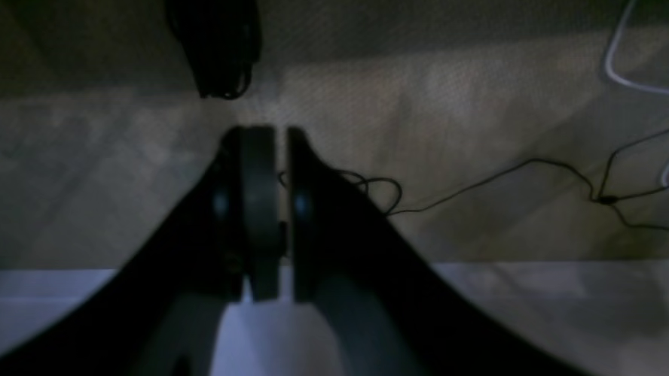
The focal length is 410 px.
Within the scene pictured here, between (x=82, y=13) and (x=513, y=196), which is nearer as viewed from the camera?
(x=82, y=13)

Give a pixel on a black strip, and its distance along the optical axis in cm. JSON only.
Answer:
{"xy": [212, 7], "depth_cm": 53.0}

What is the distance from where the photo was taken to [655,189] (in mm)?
983

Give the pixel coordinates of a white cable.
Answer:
(610, 62)

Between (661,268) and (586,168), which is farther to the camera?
(661,268)

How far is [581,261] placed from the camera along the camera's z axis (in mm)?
1187

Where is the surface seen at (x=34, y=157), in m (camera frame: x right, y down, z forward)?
(-0.611, -0.062, 0.763)

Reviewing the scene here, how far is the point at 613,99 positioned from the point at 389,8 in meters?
0.45

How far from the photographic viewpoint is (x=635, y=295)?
3.778 feet

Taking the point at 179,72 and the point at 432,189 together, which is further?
the point at 432,189

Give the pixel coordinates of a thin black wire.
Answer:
(532, 160)

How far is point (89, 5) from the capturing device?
55.7 centimetres

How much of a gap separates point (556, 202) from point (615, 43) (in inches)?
15.28

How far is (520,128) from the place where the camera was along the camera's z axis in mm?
828

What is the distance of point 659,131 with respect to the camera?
0.86 m

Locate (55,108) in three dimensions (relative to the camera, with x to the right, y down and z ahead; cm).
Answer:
(-50.3, -14.4, 68.1)

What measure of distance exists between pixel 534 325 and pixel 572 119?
54.2 cm

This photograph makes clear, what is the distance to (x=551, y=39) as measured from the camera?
0.70 meters

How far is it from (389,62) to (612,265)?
0.90 m

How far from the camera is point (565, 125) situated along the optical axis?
2.720 feet

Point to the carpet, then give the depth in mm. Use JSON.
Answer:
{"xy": [57, 181], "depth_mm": 815}
